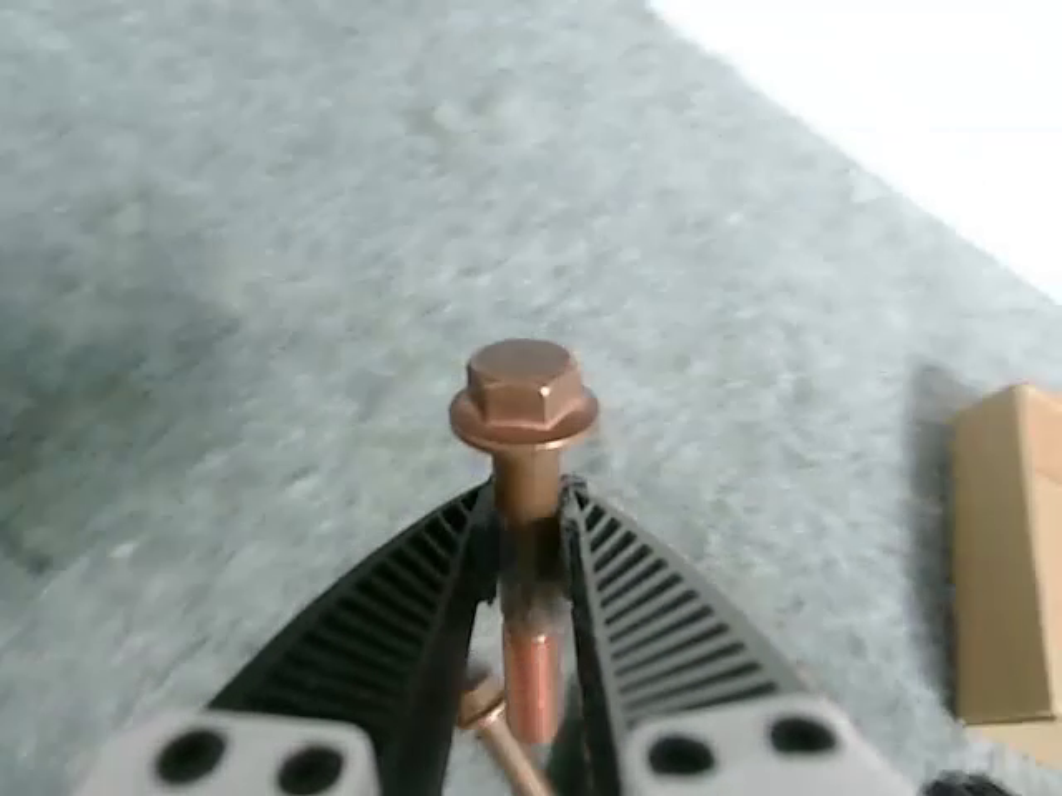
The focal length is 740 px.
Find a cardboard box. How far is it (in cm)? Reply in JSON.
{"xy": [1008, 438], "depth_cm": 33.3}
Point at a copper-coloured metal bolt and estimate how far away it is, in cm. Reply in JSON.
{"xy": [525, 405], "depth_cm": 10.3}
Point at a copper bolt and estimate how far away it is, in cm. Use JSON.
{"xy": [482, 712], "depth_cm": 22.2}
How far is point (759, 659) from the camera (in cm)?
8.6
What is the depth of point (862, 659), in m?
0.299
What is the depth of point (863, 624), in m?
0.308
